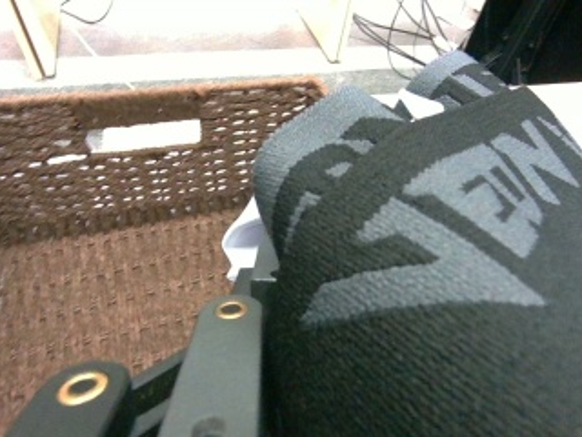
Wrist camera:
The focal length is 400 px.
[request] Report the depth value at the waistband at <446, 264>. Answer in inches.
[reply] 2.4 inches
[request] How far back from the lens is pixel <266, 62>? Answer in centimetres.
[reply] 183.0 centimetres
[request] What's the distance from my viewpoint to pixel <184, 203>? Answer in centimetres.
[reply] 36.0 centimetres
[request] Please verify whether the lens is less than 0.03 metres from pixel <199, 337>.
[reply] no
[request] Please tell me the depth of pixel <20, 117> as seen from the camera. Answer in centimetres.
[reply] 26.5 centimetres
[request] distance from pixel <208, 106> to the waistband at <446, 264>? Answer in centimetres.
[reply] 26.7 centimetres
